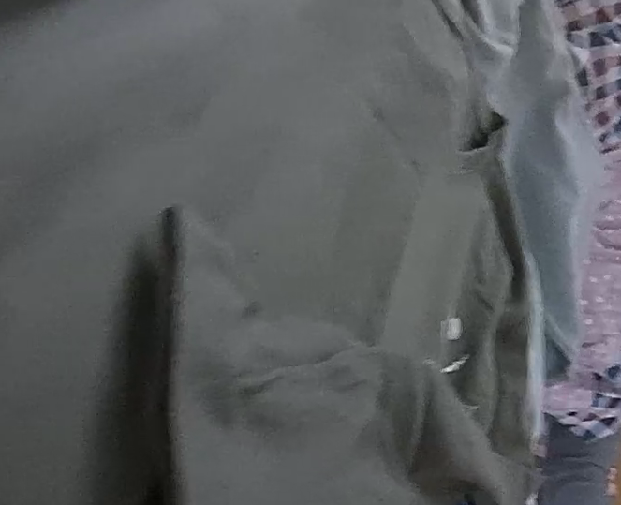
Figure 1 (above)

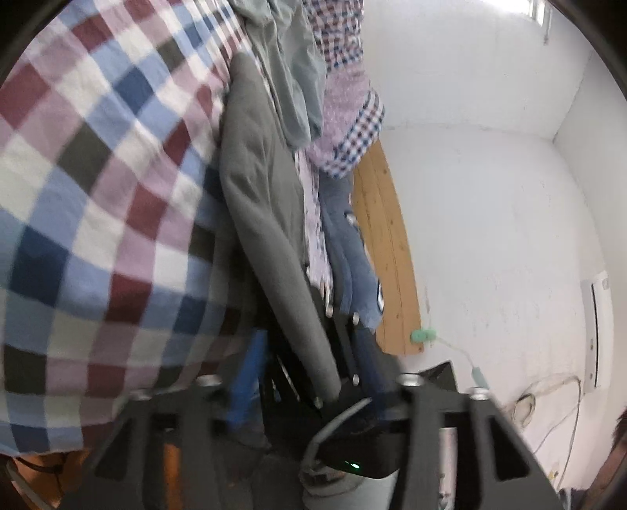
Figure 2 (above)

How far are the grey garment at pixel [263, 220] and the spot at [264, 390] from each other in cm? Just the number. 11.8
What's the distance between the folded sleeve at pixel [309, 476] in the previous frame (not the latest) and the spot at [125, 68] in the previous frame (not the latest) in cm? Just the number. 11.9
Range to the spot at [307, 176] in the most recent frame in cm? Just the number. 76.3
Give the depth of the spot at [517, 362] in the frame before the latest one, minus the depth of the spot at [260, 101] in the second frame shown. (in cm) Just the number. 23.2
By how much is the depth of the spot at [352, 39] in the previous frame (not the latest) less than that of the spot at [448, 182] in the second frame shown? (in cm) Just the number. 103.5
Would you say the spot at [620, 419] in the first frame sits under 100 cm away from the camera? yes
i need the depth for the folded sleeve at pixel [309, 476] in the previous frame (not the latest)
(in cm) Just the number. 15.6
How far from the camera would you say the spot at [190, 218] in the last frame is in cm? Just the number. 13.8
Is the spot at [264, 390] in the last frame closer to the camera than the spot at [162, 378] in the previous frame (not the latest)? no
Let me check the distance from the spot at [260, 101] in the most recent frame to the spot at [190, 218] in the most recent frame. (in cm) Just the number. 13.5
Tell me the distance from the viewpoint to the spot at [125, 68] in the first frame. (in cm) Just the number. 12.0
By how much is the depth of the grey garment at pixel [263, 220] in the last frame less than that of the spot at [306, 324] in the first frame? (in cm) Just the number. 3.1
